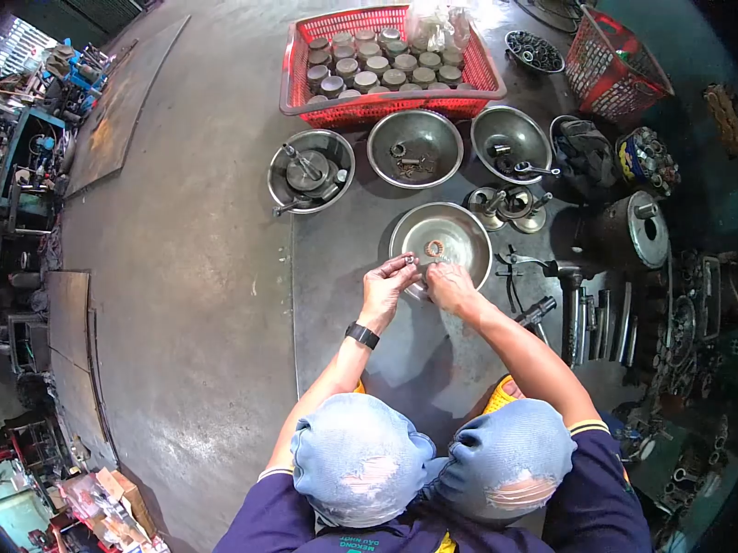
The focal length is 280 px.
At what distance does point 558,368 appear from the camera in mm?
290

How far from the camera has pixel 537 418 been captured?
199mm

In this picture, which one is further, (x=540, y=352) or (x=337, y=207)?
(x=337, y=207)

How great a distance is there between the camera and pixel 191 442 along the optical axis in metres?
0.625

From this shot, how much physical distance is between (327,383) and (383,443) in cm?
20.6

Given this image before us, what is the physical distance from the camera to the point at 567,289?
52.1 centimetres

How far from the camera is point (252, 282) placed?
62.7 cm

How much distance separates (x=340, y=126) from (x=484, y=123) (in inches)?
13.39

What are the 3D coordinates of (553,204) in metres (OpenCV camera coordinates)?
(0.448, -0.174, 0.562)

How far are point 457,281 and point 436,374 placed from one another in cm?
22.1

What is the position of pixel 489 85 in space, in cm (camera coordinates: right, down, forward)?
(27.7, -42.8, 48.7)

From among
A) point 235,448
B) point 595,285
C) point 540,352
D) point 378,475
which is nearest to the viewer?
point 378,475

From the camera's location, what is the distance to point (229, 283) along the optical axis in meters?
0.633

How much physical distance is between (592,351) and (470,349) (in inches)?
13.10

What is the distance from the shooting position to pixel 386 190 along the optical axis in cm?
59.6

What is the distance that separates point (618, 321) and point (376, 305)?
2.161 ft

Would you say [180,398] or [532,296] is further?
[180,398]

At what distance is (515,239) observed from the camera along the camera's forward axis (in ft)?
1.830

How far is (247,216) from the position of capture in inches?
24.92

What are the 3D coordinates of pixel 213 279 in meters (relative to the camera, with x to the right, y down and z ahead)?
(-0.393, 0.006, 0.641)

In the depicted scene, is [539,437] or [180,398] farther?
[180,398]

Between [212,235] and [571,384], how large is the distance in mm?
791

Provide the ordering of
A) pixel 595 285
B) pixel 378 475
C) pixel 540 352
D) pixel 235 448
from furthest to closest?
pixel 235 448
pixel 595 285
pixel 540 352
pixel 378 475
